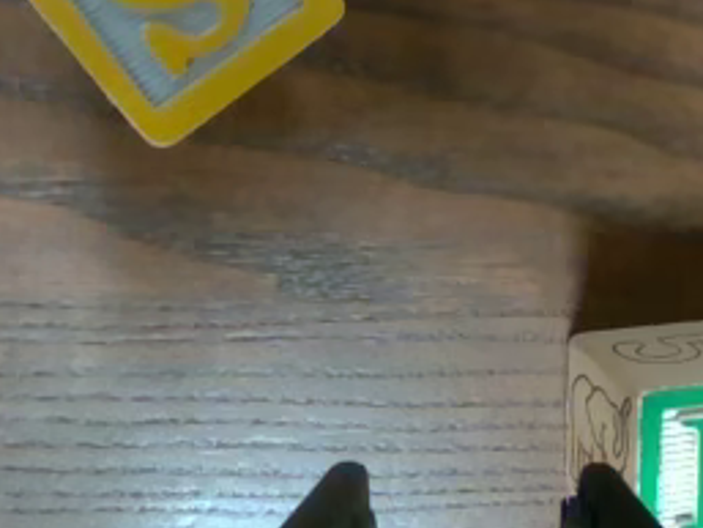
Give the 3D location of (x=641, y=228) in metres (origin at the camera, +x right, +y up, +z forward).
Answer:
(0.051, 0.006, 0.152)

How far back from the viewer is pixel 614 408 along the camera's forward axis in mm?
134

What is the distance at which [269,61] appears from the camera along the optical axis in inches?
4.36

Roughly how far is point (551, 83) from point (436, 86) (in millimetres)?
20

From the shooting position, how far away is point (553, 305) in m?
0.153

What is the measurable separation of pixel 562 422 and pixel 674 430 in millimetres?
32

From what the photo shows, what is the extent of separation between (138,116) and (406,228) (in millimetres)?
52

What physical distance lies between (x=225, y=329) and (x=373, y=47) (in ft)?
0.166

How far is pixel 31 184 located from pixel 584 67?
8.9cm

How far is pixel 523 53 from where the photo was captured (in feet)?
0.470

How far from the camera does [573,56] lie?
14.4 centimetres

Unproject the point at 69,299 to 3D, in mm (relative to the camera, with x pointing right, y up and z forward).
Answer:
(-42, -5, 143)

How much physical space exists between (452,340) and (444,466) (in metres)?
0.023

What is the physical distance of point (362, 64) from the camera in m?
0.141

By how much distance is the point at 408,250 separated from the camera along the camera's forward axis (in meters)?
0.147

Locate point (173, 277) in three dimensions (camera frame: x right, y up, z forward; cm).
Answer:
(-2.7, -0.2, 14.4)

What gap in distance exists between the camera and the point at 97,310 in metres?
0.144

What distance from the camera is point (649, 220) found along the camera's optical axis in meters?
0.152
